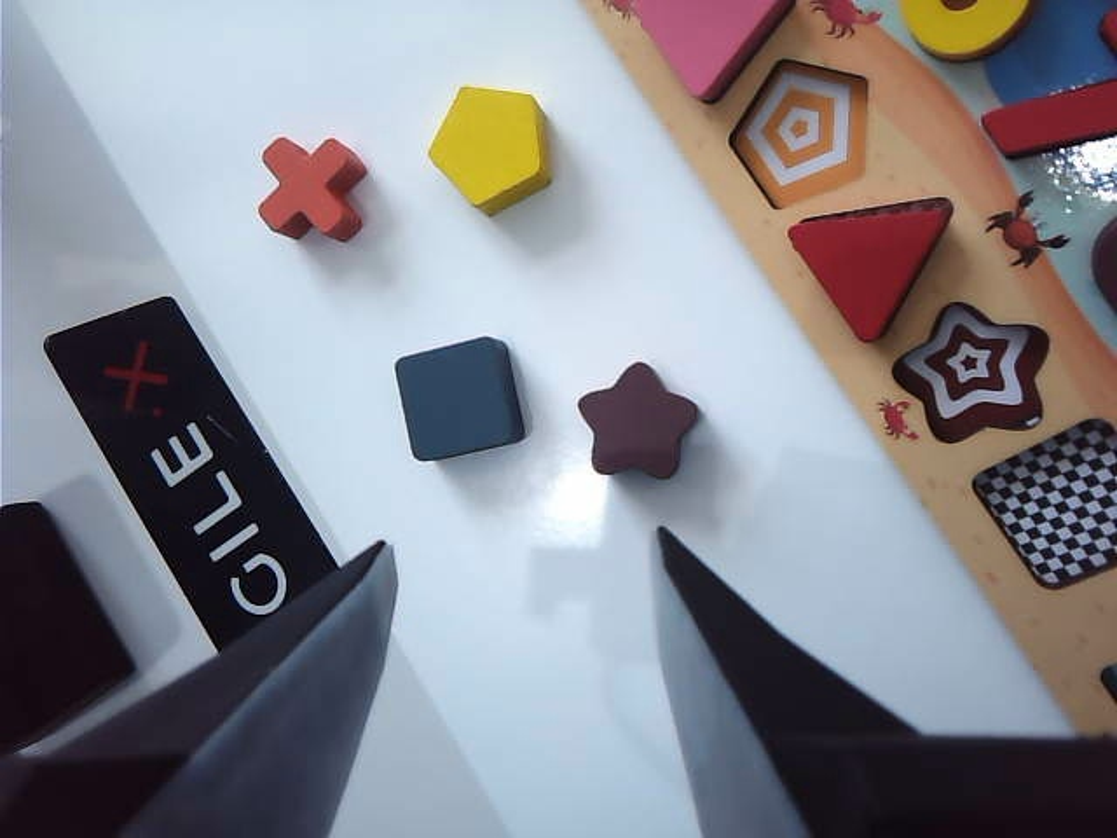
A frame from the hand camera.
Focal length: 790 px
Query: For the cube located at (x=459, y=398), is its width over 0.02 m?
Result: yes
Query: How wide should I open the fingers to get around the maroon star located at (x=639, y=421) in meters?
Result: roughly 0.033 m
Query: Could you tell me how far apart the maroon star located at (x=639, y=421) and the red-orange cross located at (x=316, y=189) really are in meters?
Result: roughly 0.127 m
Query: what is distance between the cube located at (x=459, y=398) and the yellow pentagon located at (x=493, y=149)
Report lengths in meters.
Result: roughly 0.076 m
